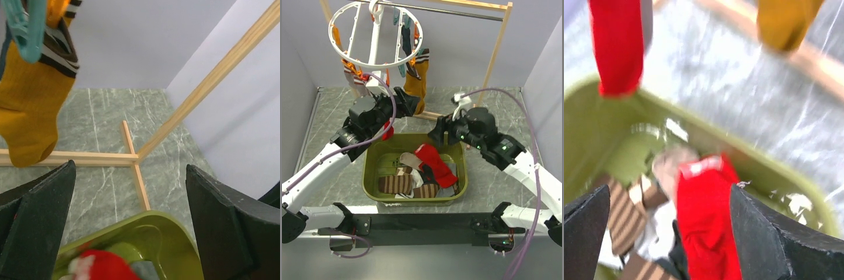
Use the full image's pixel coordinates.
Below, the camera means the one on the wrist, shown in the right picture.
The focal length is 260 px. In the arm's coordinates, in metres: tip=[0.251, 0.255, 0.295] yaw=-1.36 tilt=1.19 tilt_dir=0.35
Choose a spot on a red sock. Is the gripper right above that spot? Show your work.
Red sock: at (617, 47)
Where the gripper would land: (735, 221)
Error right in the picture ≈ -0.089 m
Error up in the picture ≈ 0.173 m
Picture right, in the arm's axes = (cos(yaw), sin(yaw)) = (cos(-1.36), sin(-1.36)) = (0.209, -0.978)
Picture up, in the arm's axes = (-sin(yaw), cos(yaw)) = (0.978, 0.209)
Move = error right × picture right + error up × picture up = -0.089 × (0.209, -0.978) + 0.173 × (0.978, 0.209) = (0.151, 0.123) m
Goal = tip + move = (0.251, 0.255) + (0.151, 0.123) = (0.402, 0.378) m
Length of the move = √(0.151² + 0.123²) = 0.195 m
Lined up (within 0.02 m)? 0.195 ≥ 0.02, so no
